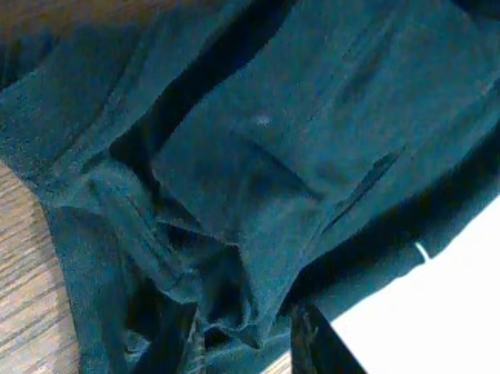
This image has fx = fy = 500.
Query: What lateral offset separates the cloth at pixel (262, 142) from the gripper's fingertips?
Result: 4 mm to the right
Query: Find the depth of the cloth at pixel (262, 142).
Result: approximately 140 mm
Query: How far is the cloth at pixel (262, 142) displaced vertically from the end effector's aim, in the end effector frame?
Result: 13 mm up
